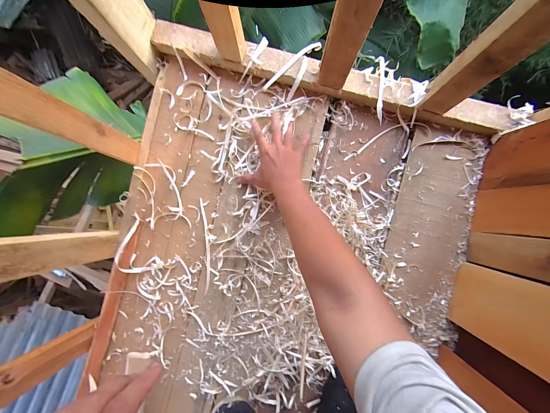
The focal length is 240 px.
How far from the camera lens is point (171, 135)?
51.4 cm

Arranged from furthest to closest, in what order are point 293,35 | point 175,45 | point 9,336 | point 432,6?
point 9,336 > point 432,6 > point 293,35 > point 175,45

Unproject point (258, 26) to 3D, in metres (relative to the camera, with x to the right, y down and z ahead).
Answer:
(-0.070, -0.780, 1.042)

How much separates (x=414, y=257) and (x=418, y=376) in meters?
0.34

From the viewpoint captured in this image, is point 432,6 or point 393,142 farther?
point 432,6

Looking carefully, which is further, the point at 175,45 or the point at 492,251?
the point at 175,45

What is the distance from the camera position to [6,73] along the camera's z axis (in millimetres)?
269

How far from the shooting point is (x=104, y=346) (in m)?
0.51

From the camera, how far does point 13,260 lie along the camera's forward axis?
318 mm

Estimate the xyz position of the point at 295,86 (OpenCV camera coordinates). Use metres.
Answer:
(0.041, -0.239, 0.478)

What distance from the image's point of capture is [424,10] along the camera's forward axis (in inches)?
42.59

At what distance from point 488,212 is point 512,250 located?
0.08 m

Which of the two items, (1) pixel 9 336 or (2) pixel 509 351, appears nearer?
(2) pixel 509 351

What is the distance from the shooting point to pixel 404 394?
0.18 metres

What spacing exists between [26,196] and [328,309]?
2.302 ft

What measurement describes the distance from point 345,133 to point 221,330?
0.49 meters

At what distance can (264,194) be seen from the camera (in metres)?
0.51

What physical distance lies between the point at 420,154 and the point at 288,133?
28.1cm

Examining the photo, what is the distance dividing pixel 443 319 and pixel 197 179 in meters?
0.58

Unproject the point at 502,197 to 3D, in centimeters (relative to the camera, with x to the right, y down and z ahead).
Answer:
(39.4, -1.6, 41.7)

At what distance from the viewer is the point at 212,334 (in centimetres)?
49.9

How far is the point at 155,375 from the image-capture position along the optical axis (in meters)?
0.18

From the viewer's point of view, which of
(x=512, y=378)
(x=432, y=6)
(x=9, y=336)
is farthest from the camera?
(x=9, y=336)
